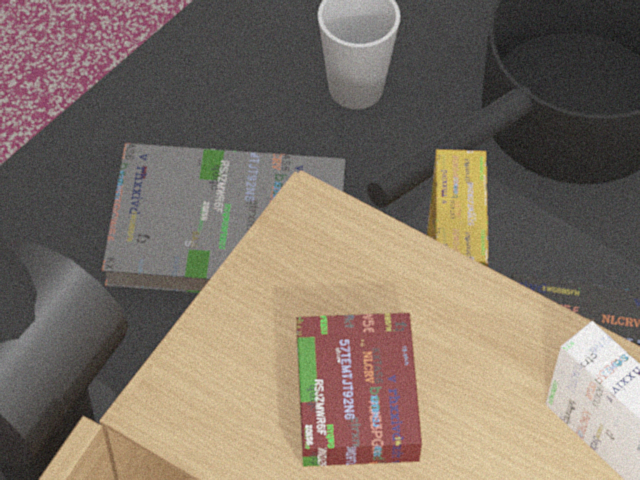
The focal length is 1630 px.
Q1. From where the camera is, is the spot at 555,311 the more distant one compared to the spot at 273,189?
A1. no

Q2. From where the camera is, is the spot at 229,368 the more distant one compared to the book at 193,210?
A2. no

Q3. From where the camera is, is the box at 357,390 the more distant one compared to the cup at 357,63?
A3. no

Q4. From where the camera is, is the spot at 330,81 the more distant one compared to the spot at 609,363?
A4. yes

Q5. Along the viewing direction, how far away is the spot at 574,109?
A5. 1.40 metres

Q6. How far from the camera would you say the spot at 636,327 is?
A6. 1.25 metres

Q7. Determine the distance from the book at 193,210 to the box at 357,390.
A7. 0.37 metres

